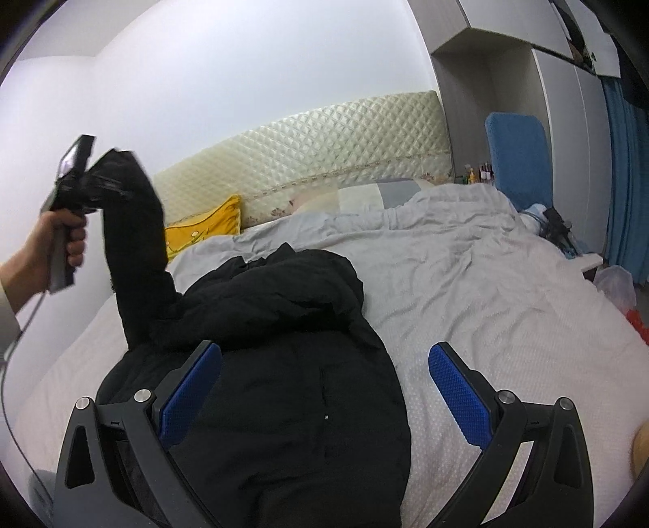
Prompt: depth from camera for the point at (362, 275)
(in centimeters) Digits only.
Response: 57.5

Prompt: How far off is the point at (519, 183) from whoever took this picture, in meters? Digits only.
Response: 0.741

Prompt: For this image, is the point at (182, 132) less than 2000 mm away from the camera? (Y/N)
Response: Y.

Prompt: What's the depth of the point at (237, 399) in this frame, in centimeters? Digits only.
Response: 31.1

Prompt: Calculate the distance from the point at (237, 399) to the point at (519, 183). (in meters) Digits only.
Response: 1.174

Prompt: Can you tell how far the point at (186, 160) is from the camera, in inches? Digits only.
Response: 49.0

